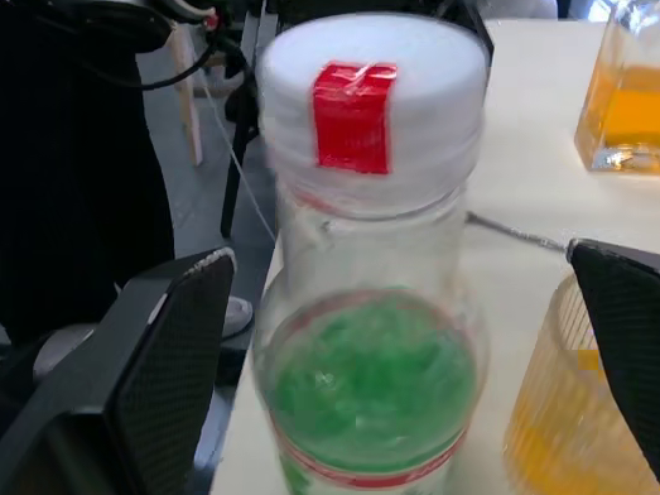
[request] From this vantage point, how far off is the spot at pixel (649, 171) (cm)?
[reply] 36.4 cm or so.
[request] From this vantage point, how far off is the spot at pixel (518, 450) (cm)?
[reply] Estimated at 21.0 cm.
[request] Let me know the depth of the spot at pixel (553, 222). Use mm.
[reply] Roughly 334 mm.
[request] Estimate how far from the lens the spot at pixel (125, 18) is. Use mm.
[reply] It's 360 mm away.
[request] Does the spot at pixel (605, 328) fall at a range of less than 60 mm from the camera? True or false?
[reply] false
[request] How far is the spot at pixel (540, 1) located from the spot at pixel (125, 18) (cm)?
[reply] Approximately 95.4 cm.
